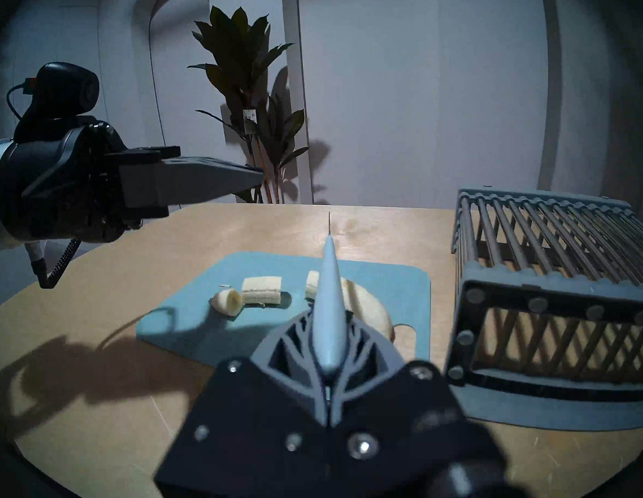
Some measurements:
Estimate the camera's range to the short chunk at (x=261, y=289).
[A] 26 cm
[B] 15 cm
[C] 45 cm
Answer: [A] 26 cm
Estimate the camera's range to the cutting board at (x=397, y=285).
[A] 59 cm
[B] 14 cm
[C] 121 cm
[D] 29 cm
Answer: [D] 29 cm
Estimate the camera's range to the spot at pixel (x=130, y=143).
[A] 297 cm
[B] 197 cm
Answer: [B] 197 cm
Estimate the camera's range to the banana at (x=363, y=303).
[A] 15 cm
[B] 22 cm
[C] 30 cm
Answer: [B] 22 cm
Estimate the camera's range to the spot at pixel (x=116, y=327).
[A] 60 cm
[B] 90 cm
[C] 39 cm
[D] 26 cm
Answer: [D] 26 cm
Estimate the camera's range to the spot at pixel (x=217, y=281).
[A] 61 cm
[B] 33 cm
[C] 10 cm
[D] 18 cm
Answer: [B] 33 cm
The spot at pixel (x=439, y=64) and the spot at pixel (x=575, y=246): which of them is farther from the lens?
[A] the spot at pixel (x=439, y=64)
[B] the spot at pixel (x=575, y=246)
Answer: [A] the spot at pixel (x=439, y=64)
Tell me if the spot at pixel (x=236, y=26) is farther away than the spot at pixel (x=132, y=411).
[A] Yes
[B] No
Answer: [A] Yes
